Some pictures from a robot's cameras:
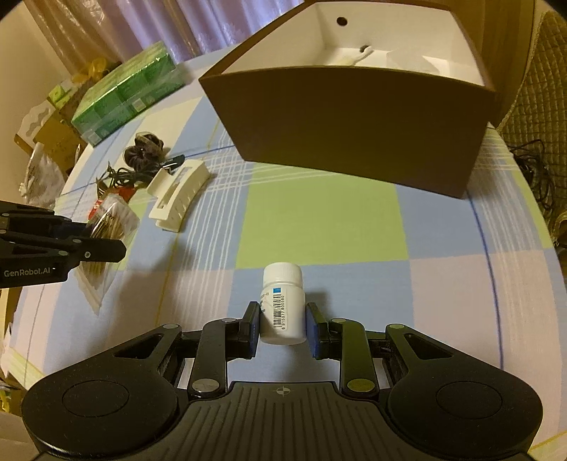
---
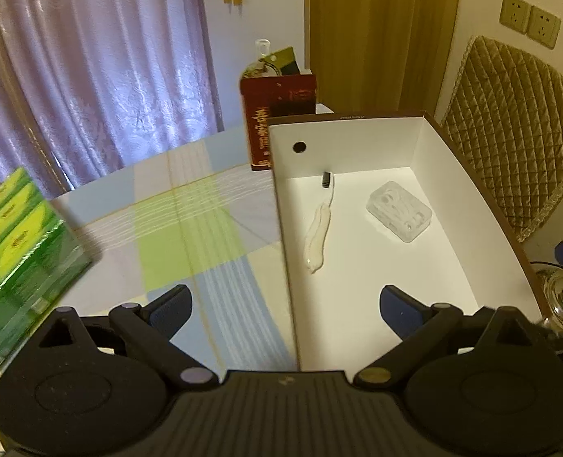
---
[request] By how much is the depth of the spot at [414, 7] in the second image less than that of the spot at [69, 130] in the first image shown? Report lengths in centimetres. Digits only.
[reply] 31.4
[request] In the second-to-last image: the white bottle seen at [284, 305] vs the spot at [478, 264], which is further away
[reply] spot at [478, 264]
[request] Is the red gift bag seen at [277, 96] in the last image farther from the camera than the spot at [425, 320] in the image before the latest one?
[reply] Yes.
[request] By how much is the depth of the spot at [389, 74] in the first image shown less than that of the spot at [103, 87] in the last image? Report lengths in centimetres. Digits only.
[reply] 93.2
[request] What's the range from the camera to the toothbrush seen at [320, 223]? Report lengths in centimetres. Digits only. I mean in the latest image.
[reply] 40.9
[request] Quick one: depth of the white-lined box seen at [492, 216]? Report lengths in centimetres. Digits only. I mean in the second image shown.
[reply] 28.8
